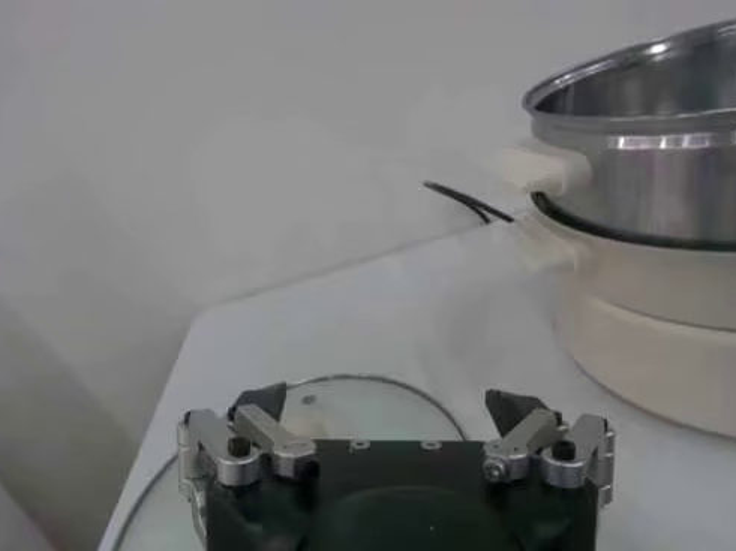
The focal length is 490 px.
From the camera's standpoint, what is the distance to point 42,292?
688 mm

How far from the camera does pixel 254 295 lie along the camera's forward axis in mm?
722

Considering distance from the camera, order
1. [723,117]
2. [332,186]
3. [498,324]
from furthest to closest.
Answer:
[332,186] → [498,324] → [723,117]

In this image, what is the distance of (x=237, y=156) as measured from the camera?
2.127 feet

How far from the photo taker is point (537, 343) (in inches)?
18.33

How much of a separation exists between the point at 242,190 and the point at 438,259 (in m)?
0.283

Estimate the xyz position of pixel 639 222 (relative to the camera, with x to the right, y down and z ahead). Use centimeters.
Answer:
(15.5, -3.0, 28.3)

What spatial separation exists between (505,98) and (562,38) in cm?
9.8

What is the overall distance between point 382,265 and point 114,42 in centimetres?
43.2

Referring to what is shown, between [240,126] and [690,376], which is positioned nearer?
[690,376]

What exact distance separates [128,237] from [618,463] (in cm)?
63.1

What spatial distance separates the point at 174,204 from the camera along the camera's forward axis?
0.663 metres

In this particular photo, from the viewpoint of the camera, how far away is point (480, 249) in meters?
0.668

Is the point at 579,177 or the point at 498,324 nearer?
the point at 579,177

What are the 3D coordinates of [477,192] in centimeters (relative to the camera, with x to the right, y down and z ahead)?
(15.7, -12.0, 71.4)

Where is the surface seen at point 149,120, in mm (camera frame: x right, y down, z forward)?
(-276, -195, 616)

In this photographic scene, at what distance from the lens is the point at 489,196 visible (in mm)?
717

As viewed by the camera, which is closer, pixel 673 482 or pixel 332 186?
pixel 673 482

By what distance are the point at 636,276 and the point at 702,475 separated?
0.134m

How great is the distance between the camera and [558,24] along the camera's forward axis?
62.2cm

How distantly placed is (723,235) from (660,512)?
171 mm

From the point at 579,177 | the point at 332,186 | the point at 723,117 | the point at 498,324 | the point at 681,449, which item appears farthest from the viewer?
the point at 332,186

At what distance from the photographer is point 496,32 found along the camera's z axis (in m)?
0.618
